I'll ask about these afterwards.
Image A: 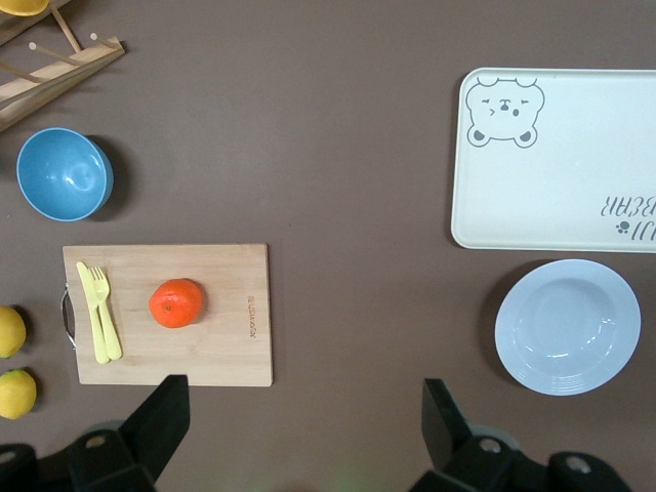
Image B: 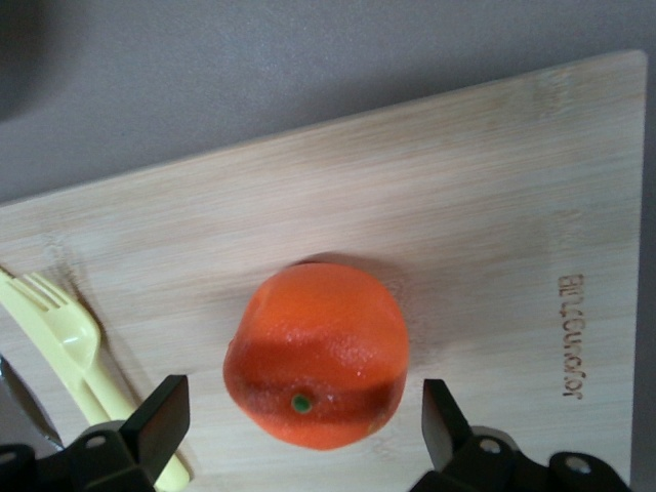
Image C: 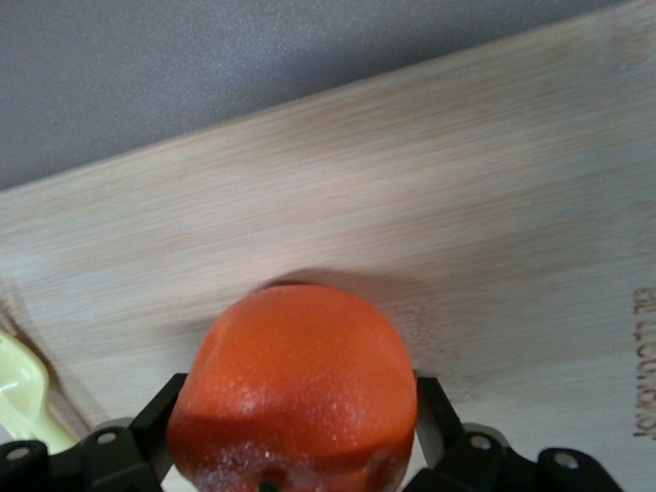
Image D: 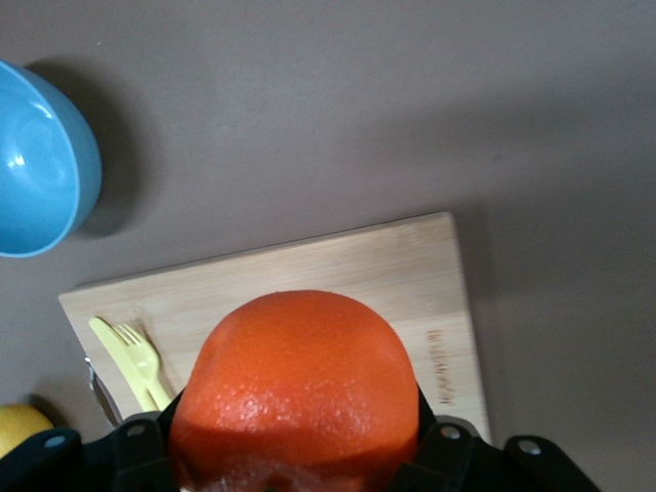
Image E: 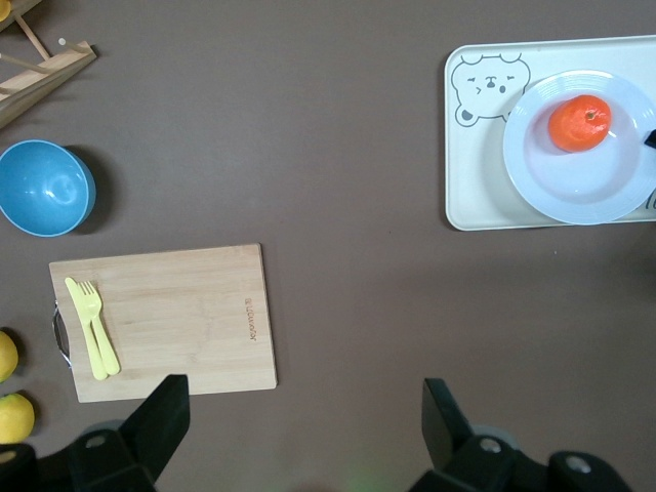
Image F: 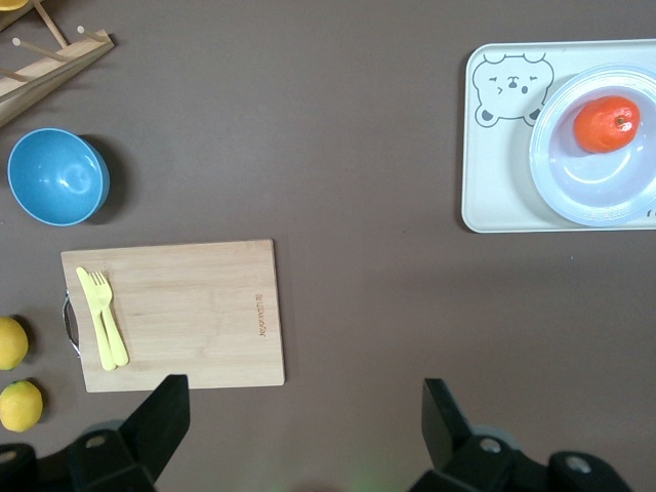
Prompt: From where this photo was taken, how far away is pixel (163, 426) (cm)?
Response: 12.8 centimetres

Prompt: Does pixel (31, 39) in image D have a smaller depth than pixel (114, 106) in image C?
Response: Nope

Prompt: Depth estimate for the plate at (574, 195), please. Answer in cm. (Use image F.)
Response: 59.1 centimetres

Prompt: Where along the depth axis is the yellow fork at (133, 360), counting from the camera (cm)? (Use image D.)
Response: 33.9 centimetres

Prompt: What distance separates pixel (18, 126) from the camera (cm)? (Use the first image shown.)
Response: 61.9 centimetres

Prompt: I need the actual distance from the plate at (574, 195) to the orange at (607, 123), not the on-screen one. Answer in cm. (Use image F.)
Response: 11.1 centimetres

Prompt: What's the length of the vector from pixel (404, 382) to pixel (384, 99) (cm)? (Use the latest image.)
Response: 44.5 centimetres

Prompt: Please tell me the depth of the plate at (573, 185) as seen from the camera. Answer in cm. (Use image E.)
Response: 60.0 centimetres

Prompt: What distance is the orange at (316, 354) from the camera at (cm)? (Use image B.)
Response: 13.8 centimetres

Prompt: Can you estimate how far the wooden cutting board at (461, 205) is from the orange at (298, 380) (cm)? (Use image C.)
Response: 7.2 centimetres

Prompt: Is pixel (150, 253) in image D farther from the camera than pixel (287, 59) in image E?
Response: Nope

